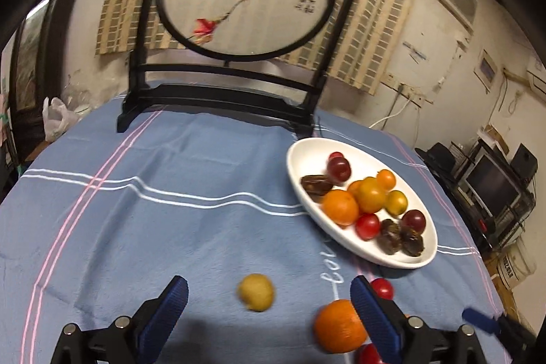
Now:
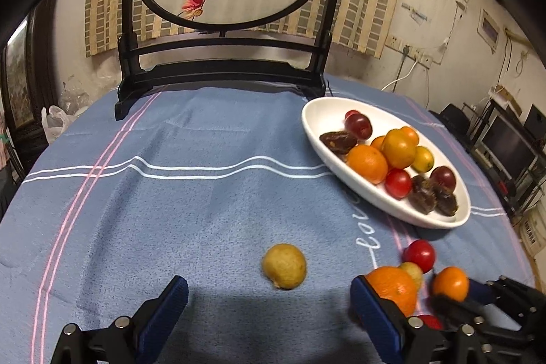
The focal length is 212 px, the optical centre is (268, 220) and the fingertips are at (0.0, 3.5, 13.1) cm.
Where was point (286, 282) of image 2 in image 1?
[256, 305]
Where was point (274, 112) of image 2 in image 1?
[264, 147]
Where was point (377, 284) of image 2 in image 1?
[333, 315]
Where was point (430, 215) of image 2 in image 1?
[394, 256]
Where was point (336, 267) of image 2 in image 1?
[300, 296]
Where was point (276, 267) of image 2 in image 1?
[249, 293]
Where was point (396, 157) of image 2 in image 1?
[368, 203]
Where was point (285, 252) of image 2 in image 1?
[258, 281]
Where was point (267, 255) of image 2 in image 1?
[242, 282]
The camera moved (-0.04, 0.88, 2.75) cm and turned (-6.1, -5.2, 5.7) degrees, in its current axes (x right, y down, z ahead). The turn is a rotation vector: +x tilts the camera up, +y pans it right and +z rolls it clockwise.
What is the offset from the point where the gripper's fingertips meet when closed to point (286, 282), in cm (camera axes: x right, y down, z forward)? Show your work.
Same point in image 1: (256, 305)
Lens distortion: small
Corrected for the turn = (256, 305) rotated by (6.1, 5.2, -5.7) degrees = (282, 280)
Disparity in x = 282 - 286 = -4 px, too small to triangulate
Depth by eye: about 12.7 cm
Right of the camera = (x - centre x) * depth / focal length = (286 - 268) * 12.7 / 212 = 1.1 cm
Down from the camera = (y - centre y) * depth / focal length = (282 - 220) * 12.7 / 212 = 3.7 cm
Offset = (right, down, depth) - fingertips = (1.1, 3.7, 12.7) - (0.0, 3.5, 13.1) = (1.1, 0.2, -0.4) cm
Is that point where the fingertips would close? yes
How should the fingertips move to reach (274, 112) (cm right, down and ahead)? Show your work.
Same point in image 1: (264, 147)
Lens distortion: too large to triangulate
Depth by eye: about 28.3 cm
Right of the camera: about 0.8 cm
Down from the camera: about -15.9 cm
Offset = (right, down, depth) - fingertips = (0.8, -15.9, 28.3) - (0.0, 3.5, 13.1) = (0.8, -19.4, 15.2) cm
Is that point where the fingertips would close? no
